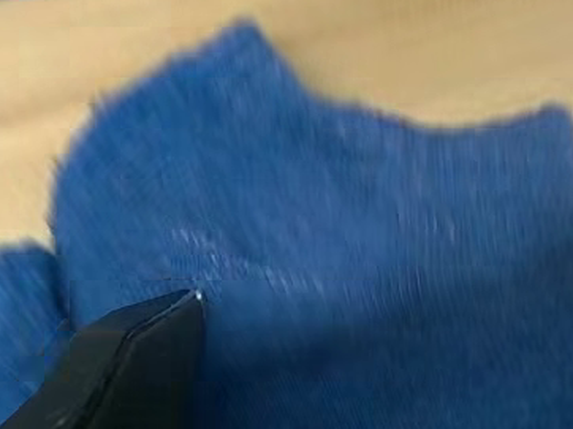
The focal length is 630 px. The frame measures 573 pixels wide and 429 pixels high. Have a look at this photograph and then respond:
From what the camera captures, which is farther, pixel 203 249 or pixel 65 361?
pixel 203 249

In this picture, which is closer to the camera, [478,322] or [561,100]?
[478,322]

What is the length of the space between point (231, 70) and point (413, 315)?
0.056m

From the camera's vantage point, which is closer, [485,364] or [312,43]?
[485,364]

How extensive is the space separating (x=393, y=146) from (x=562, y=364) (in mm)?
45

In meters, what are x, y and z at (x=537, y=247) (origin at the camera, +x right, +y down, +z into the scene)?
(0.041, 0.005, 0.098)

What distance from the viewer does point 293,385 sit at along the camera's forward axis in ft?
0.306

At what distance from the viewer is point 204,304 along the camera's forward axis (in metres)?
0.101

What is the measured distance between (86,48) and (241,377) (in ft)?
0.283

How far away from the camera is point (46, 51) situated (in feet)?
0.476

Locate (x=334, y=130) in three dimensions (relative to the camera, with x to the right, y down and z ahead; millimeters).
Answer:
(8, -15, 110)

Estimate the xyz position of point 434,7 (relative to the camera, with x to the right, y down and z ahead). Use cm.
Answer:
(3.4, -4.8, 14.3)

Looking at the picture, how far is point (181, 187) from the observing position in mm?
108

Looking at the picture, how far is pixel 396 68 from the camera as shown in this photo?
13.7 cm

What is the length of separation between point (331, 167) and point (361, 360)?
33mm

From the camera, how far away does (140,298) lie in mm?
102

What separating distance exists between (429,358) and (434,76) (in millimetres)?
69

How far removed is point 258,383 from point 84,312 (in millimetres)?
30

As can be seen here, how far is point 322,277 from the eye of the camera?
98mm

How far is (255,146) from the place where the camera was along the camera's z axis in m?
0.110

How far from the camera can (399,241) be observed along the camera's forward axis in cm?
9.8
